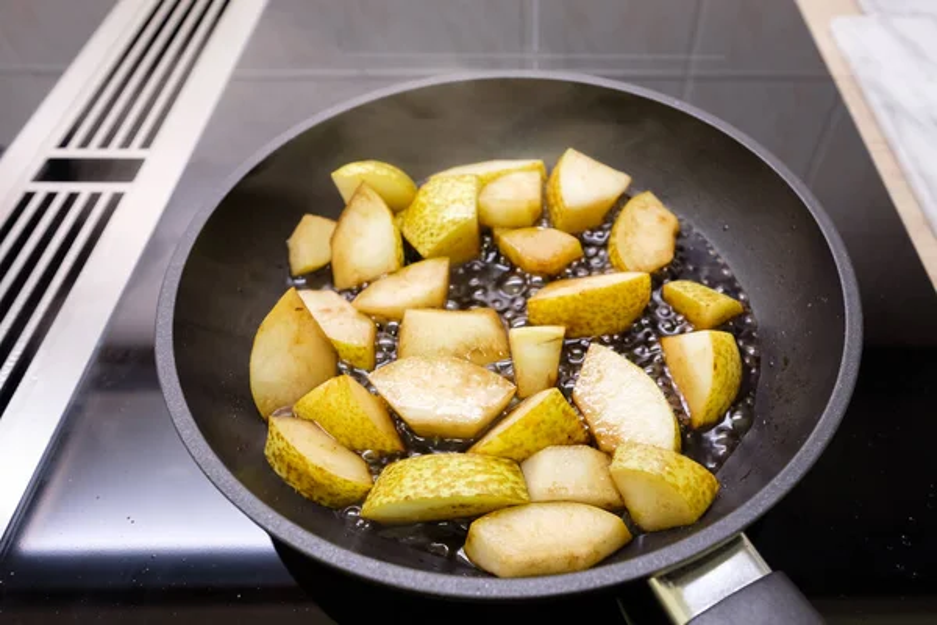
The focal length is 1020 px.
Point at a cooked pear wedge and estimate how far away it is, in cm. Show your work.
Pixel: (444, 488)
Endpoints: (364, 502), (522, 478)
Apparent size = √((522 - 364)² + (502 - 478)²) = 160 px
Real size ≈ 6.1 cm
Depth = focal length · real size / apparent size = 1020 · 6.1 / 160 = 38.9 cm
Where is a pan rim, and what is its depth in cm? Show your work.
Pixel: (523, 583)
Endpoints: (167, 396), (855, 383)
Apparent size = √((855 - 167)² + (396 - 383)²) = 688 px
Real size ≈ 23.8 cm
Depth = focal length · real size / apparent size = 1020 · 23.8 / 688 = 35.3 cm
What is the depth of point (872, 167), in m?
0.572
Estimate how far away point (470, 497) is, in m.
0.386
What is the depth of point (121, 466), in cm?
44.8
